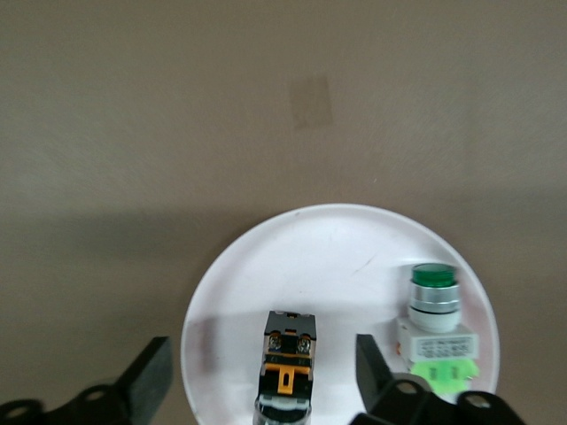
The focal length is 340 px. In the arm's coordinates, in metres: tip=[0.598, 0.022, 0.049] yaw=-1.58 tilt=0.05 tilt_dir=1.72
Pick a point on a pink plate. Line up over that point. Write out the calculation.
Pink plate: at (292, 252)
Spot straight below the gripper: (271, 316)
Offset right in the image: about 0.013 m
Offset up in the image: about 0.035 m
Image right, in the arm's axes = (cos(yaw), sin(yaw)) = (cos(-1.58), sin(-1.58)) = (-0.009, -1.000)
Image up, in the arm's axes = (-sin(yaw), cos(yaw)) = (1.000, -0.009)
Move = offset right * image right + offset up * image up = 0.013 * (-0.009, -1.000) + 0.035 * (1.000, -0.009) = (0.035, -0.013) m
Goal = tip + move = (0.598, 0.022) + (0.035, -0.013) = (0.633, 0.009) m
Distance to move = sqrt(0.035^2 + (-0.013)^2) = 0.037 m
Lined up already (within 0.02 m)? 0.037 >= 0.02, so no
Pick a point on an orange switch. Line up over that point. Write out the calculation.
Orange switch: at (287, 367)
Spot straight below the gripper: (271, 316)
Offset right in the image: about 0.010 m
Offset up in the image: about -0.020 m
Image right, in the arm's axes = (cos(yaw), sin(yaw)) = (cos(-1.58), sin(-1.58)) = (-0.009, -1.000)
Image up, in the arm's axes = (-sin(yaw), cos(yaw)) = (1.000, -0.009)
Move = offset right * image right + offset up * image up = 0.010 * (-0.009, -1.000) + (-0.020) * (1.000, -0.009) = (-0.020, -0.010) m
Goal = tip + move = (0.598, 0.022) + (-0.020, -0.010) = (0.578, 0.012) m
Distance to move = sqrt((-0.020)^2 + (-0.010)^2) = 0.022 m
Lined up already (within 0.02 m)? 0.022 >= 0.02, so no
